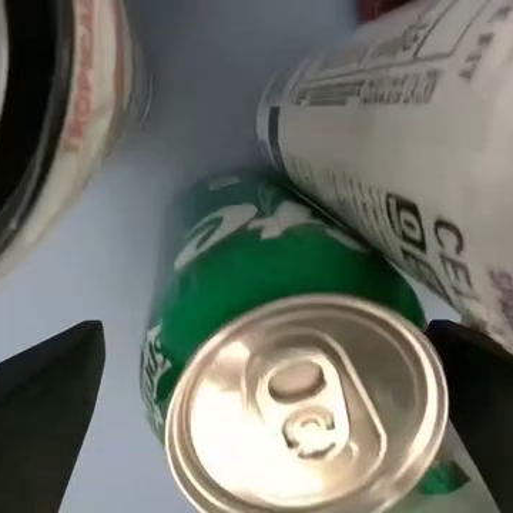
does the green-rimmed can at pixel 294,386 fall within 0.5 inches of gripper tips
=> no
